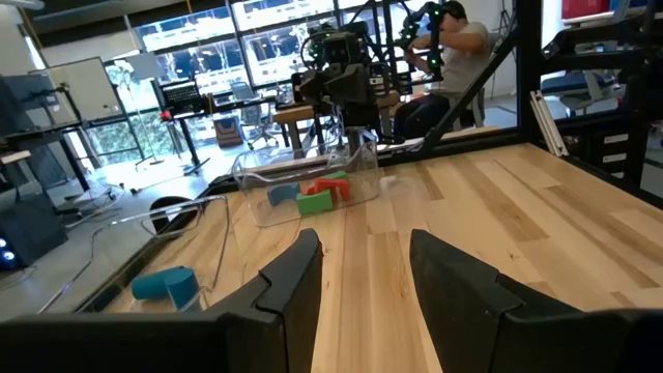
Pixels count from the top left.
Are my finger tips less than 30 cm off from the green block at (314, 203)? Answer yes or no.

no

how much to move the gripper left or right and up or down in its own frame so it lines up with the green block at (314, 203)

4.3 cm to the left, then 14.2 cm down

